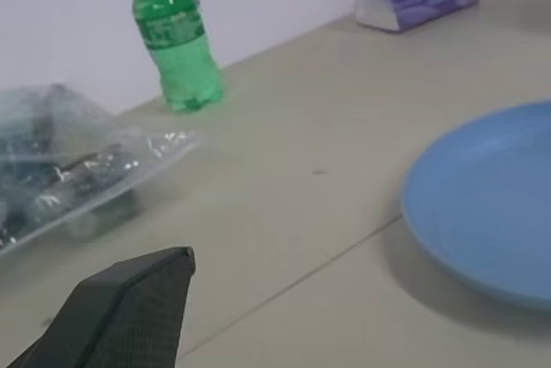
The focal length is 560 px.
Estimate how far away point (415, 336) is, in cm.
27.3
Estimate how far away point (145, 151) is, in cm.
40.5
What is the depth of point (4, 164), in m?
0.408
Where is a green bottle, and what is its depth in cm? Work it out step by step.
Position in the image: (165, 7)
Edges: (142, 35), (199, 13)
Apparent size = √((199 − 142)² + (35 − 13)²) = 61 px
True size ≈ 6.0 cm
Distance = focal length × true size / apparent size = 560 × 6.0 / 61 = 55.1 cm
